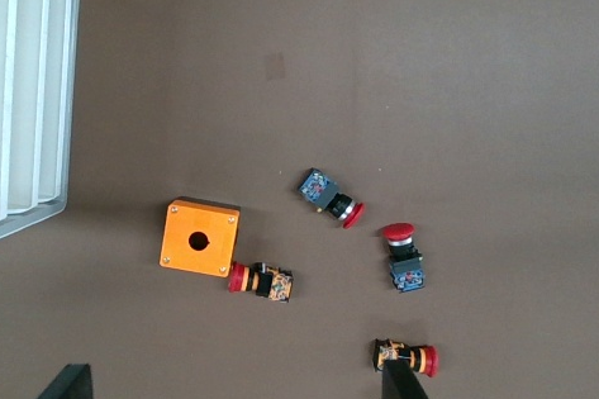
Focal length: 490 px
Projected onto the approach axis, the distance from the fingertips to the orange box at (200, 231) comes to 37.9 centimeters.
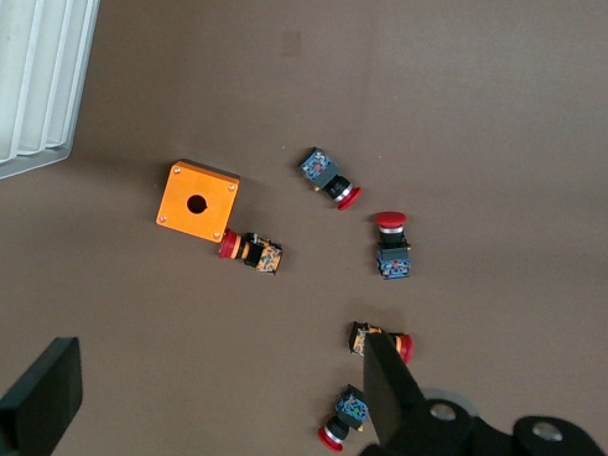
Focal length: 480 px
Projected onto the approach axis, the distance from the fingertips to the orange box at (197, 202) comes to 38.5 centimeters.
